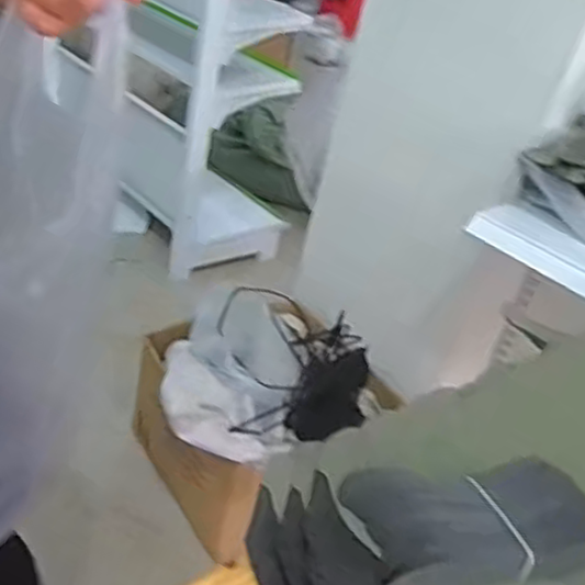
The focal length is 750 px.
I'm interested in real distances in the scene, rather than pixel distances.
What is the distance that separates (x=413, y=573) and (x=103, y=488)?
1.170 m

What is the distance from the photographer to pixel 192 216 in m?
2.255

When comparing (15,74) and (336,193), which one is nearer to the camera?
(15,74)

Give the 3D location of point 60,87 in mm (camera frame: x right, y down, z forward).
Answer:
(-179, -158, 558)

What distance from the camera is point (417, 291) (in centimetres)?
177.3

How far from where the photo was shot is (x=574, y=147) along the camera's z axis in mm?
1399

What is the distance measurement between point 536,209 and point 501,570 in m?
0.832

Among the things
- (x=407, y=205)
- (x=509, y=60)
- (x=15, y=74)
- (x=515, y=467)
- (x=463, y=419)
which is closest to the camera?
(x=15, y=74)

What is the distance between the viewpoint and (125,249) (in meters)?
2.456

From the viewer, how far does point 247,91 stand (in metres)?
2.122

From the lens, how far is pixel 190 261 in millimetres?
2383

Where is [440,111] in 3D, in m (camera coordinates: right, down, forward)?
(0.307, -0.389, 1.678)

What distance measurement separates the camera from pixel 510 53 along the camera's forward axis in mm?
1563

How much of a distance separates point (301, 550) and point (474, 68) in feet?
4.091

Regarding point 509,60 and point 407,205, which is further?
point 407,205

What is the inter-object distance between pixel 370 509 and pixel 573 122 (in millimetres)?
991

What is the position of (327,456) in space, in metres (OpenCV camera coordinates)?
(0.028, 0.147, 0.694)

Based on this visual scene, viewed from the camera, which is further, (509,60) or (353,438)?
(509,60)

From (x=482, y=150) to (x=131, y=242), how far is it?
4.076 ft

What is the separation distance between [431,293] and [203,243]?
83.4cm

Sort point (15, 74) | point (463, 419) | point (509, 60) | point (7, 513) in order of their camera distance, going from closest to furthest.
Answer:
point (15, 74) → point (7, 513) → point (463, 419) → point (509, 60)

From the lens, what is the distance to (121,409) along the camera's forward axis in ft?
5.485

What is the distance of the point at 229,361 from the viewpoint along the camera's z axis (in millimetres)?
1363
